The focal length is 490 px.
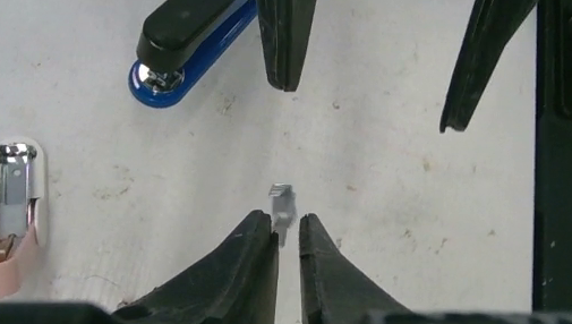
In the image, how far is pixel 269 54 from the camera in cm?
16.2

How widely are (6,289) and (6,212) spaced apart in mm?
66

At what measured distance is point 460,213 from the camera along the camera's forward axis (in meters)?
0.360

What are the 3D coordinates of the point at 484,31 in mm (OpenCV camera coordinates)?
(54, -36, 132)

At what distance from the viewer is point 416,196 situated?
354 millimetres

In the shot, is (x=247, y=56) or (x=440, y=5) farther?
(x=440, y=5)

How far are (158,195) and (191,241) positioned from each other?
36mm

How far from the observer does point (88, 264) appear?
0.281 m

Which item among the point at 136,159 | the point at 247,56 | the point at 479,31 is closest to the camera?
the point at 479,31

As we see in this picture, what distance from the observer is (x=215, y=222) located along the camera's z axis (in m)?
0.308

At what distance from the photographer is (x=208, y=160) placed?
0.320 metres

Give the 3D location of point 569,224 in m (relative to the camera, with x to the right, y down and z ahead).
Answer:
(0.227, 0.050, 0.383)

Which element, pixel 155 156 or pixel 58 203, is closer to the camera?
pixel 58 203

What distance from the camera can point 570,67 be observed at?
1.416ft

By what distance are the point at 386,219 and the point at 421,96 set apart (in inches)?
4.22

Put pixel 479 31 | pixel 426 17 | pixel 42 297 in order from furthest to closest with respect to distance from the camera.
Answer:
pixel 426 17, pixel 42 297, pixel 479 31

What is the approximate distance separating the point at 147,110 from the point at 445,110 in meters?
0.217

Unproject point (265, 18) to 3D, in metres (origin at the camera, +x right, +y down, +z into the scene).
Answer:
(-0.006, -0.045, 0.154)

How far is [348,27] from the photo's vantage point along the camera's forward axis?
386 millimetres

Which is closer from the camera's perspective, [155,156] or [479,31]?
[479,31]

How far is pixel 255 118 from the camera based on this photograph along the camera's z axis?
339mm

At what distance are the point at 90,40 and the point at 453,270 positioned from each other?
293mm

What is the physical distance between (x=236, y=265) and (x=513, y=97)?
381 millimetres
